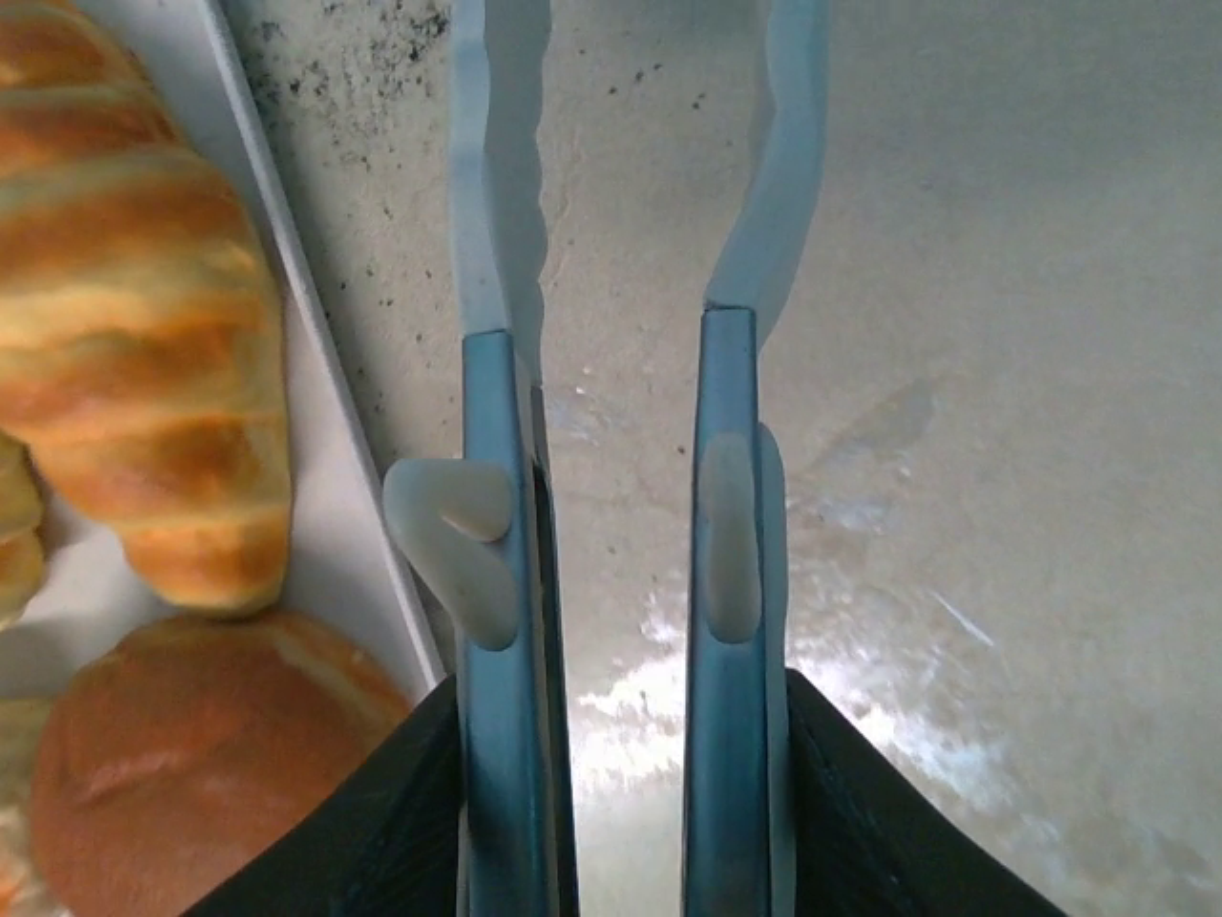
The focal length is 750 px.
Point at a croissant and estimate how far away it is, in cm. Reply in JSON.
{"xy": [134, 325], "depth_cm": 15.2}
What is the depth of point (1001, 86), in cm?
16.3
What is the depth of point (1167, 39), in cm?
15.8
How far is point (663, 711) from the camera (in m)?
0.198
